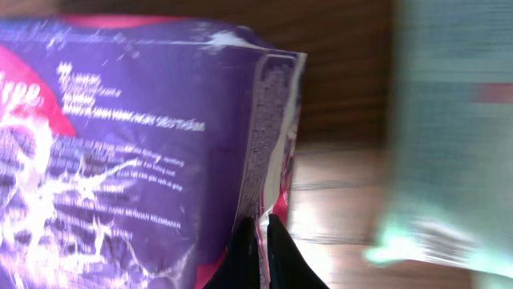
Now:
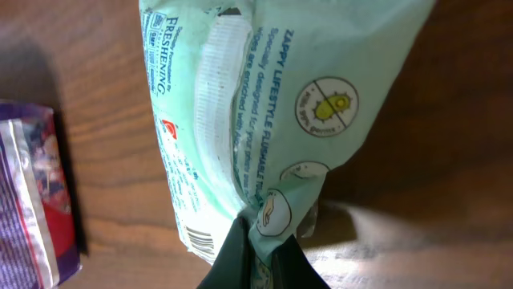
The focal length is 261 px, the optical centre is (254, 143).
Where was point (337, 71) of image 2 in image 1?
out of view
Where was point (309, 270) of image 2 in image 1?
on the gripper
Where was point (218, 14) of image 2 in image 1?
out of view
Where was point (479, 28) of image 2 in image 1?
out of view
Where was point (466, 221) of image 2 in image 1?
out of view
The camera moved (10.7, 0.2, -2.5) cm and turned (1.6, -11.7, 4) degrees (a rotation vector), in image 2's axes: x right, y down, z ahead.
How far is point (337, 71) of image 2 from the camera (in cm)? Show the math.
Match in image 1: out of view, so can't triangulate
Estimated depth ≈ 5.9 cm
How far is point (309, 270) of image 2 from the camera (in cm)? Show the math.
Match in image 1: it moves with the camera, so can't triangulate
Estimated depth ≈ 5.8 cm
